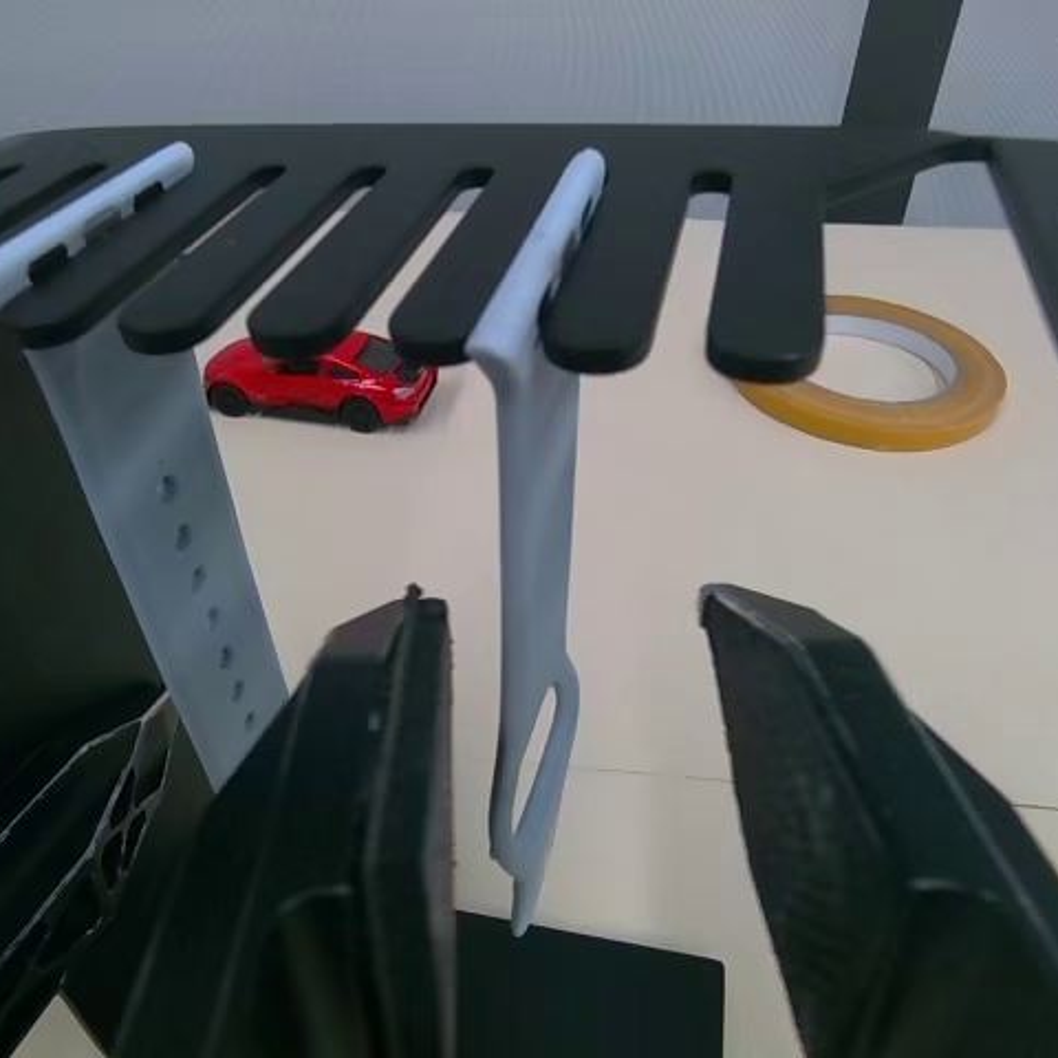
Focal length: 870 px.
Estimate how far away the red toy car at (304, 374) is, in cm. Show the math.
Actual span ≈ 9.7 cm
Edge pixels: (210, 363), (431, 390)
Span in pixels = √((431 - 210)² + (390 - 363)²) = 223 px
Depth = focal length · actual span / span in pixels = 870 · 9.7 / 223 = 37.8 cm
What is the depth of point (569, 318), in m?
0.06
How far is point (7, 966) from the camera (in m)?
0.09
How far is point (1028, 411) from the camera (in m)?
0.35
